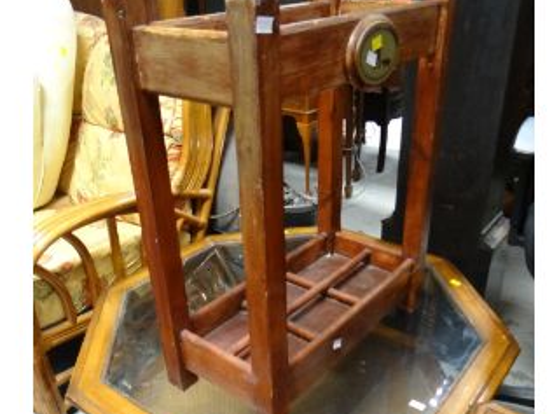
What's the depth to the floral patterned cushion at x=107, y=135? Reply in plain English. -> The camera sees the floral patterned cushion at x=107, y=135 at a depth of 1.84 metres.
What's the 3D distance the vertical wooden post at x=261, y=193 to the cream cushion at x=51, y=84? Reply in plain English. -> The 3D distance between the vertical wooden post at x=261, y=193 and the cream cushion at x=51, y=84 comes to 1.09 metres.
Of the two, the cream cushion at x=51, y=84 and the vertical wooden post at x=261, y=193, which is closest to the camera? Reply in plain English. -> Looking at the cream cushion at x=51, y=84 and the vertical wooden post at x=261, y=193, the camera sits closer to the vertical wooden post.
